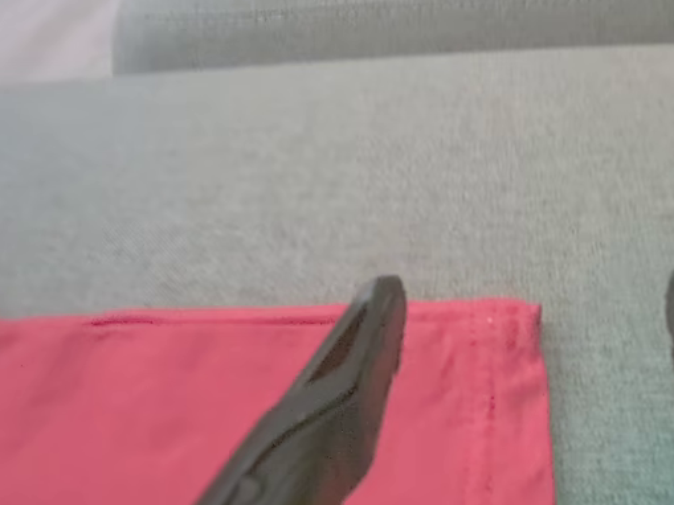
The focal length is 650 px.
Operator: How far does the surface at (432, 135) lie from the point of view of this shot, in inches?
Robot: Roughly 8.9 in
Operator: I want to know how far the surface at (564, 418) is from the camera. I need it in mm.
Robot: Roughly 133 mm
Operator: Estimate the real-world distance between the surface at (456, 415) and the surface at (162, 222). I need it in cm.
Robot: Roughly 11.7 cm
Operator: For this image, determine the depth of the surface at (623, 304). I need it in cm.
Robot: Roughly 14.9 cm
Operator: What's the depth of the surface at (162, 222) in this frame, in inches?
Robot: Roughly 8.5 in
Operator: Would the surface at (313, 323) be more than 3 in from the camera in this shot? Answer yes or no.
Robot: Yes
